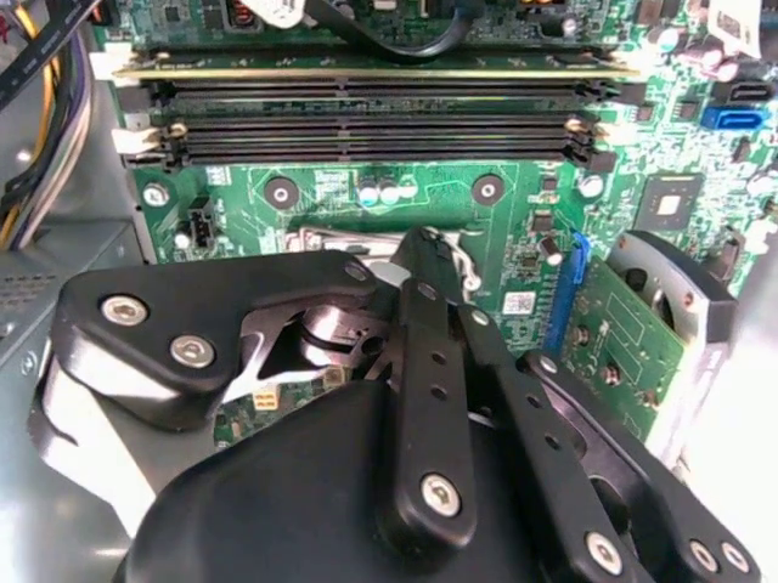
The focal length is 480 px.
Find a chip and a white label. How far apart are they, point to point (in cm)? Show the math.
Chip: at (671, 194), depth ≈ 18.3 cm
White label: at (519, 303), depth ≈ 20.7 cm
Difference across the image ≈ 6.7 cm
Depth difference = 20.7 − 18.3 = 2.4 cm
Straight-line distance = √(difference across the image² + depth difference²) = √(6.7² + 2.4²) = 7.1 cm
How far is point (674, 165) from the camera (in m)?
0.177
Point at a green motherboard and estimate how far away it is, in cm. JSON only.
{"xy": [660, 140], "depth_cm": 17.2}
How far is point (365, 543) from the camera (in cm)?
6.0
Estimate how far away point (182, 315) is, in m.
0.076
